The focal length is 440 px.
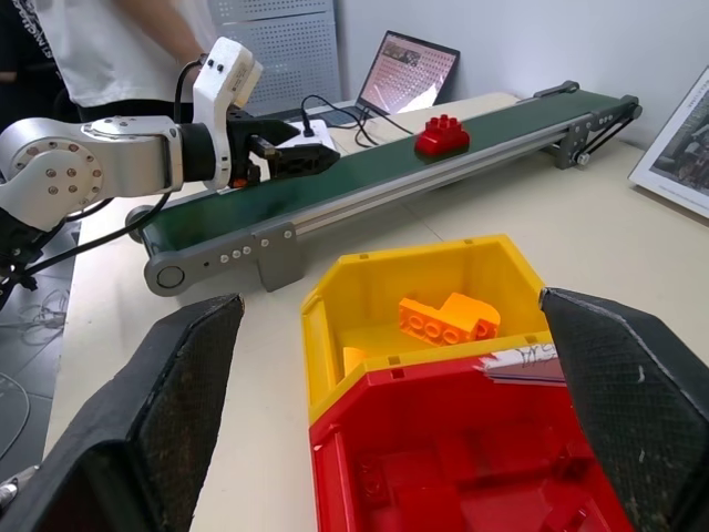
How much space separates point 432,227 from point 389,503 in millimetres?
335

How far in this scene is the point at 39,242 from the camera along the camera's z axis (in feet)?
1.048

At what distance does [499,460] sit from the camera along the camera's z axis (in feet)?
0.880

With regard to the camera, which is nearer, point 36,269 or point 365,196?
point 36,269

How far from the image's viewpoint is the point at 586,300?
8.6cm

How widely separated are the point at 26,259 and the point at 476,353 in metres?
0.322

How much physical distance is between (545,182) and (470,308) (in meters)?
0.341

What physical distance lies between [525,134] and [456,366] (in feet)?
1.387

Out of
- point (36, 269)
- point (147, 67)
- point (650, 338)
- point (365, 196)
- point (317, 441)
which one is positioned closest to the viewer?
point (650, 338)

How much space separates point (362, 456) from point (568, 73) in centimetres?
79.2

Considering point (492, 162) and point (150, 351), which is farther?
point (492, 162)

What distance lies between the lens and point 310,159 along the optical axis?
39.0 centimetres

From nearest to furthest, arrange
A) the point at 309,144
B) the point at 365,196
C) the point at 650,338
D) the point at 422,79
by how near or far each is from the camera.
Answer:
the point at 650,338 < the point at 309,144 < the point at 365,196 < the point at 422,79

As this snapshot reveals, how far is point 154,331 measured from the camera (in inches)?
3.01

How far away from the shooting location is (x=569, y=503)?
245 millimetres

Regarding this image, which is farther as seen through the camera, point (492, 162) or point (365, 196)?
point (492, 162)

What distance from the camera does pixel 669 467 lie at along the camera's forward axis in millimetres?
62

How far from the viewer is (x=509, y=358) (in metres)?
0.246

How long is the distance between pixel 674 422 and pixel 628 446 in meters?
0.012

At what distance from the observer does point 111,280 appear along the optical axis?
47.1cm

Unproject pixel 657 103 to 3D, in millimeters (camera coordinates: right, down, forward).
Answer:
(461, -243, 646)

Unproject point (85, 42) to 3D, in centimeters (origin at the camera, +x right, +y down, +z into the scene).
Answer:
(-54.5, -46.1, 88.7)

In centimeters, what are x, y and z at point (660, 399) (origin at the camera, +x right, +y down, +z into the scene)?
(4.6, 2.0, 6.4)
